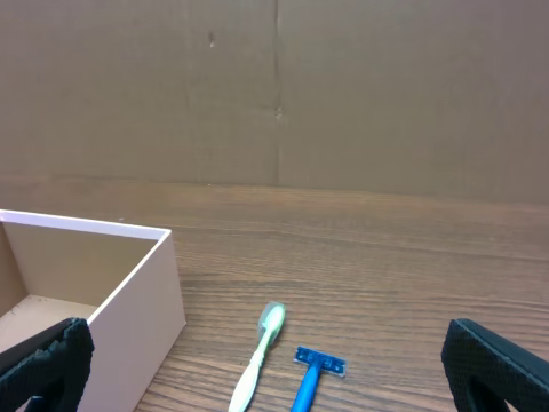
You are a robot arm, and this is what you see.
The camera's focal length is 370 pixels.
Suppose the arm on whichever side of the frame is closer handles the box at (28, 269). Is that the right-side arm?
no

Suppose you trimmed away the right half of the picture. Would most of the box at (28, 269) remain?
yes

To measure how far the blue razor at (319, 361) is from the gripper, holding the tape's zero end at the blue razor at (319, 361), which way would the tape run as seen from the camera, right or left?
left

